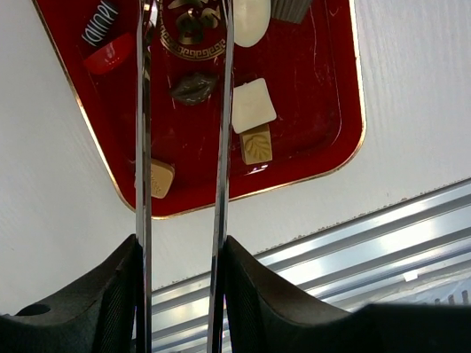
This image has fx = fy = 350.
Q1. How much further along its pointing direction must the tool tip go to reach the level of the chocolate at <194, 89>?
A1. Close to 11.1 centimetres.

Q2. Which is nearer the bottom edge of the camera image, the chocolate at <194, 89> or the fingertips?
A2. The fingertips are nearer the bottom of the camera image than the chocolate at <194, 89>.

